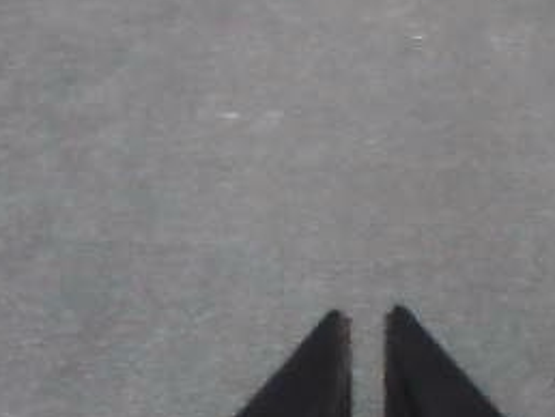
Between the surface at (549, 194) and the surface at (308, 48), the nearer to the camera turns out to be the surface at (549, 194).
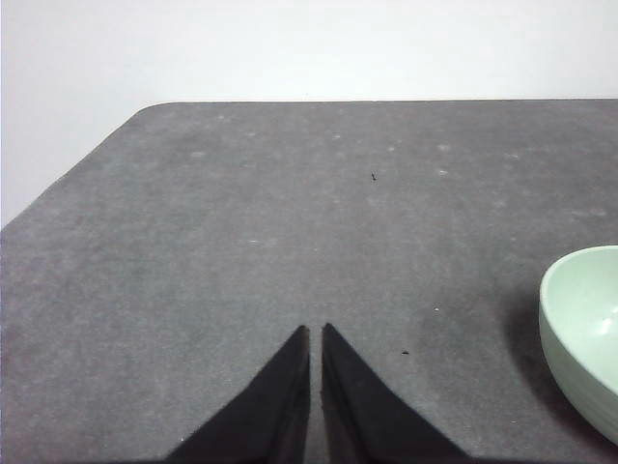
Between the surface at (154, 135) and the surface at (317, 107), the nearer to the camera turns out to be the surface at (154, 135).
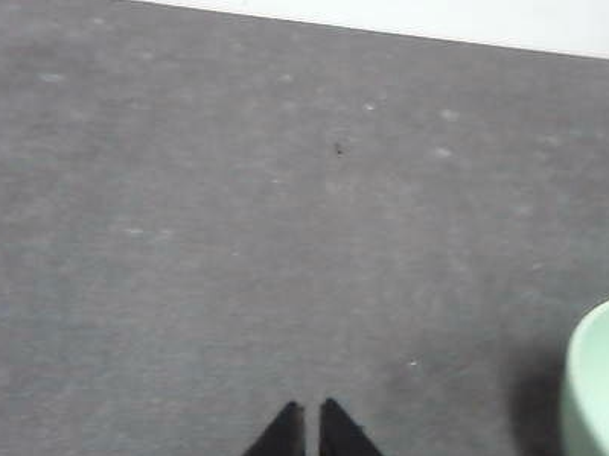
Between the surface at (17, 145) and the surface at (148, 411), the nearer to the camera turns out to be the surface at (148, 411).
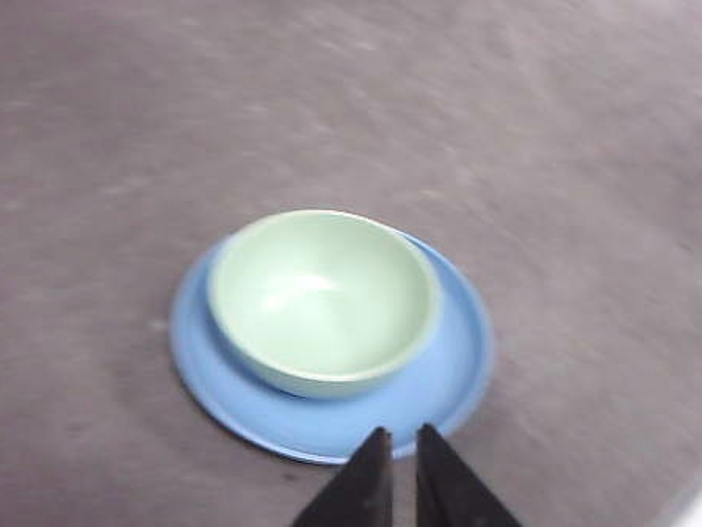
Between the surface at (403, 248) and the surface at (14, 513), the nearer to the camera turns out to be the surface at (14, 513).
